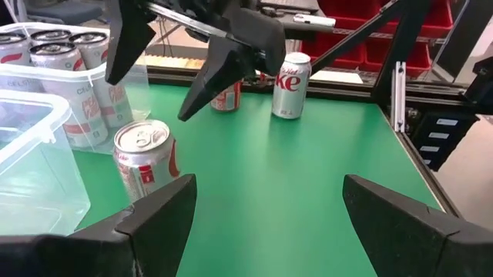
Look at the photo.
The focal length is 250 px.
What horizontal direction, left or right, takes the soda can at pixel (144,155) to the silver-and-red can at pixel (293,77) in this picture? Answer: Right
In the robot's view, is the silver-and-red can at pixel (293,77) wider than 0.13 meters? Answer: Nope
Thinking about the silver can at pixel (48,35), would the soda can at pixel (144,155) need to go farther away from the camera or closer to the camera to end up in the same spot? Answer: Farther
To put the red can at pixel (225,103) where the soda can at pixel (144,155) is, should it go right or left in the photo? Answer: Left
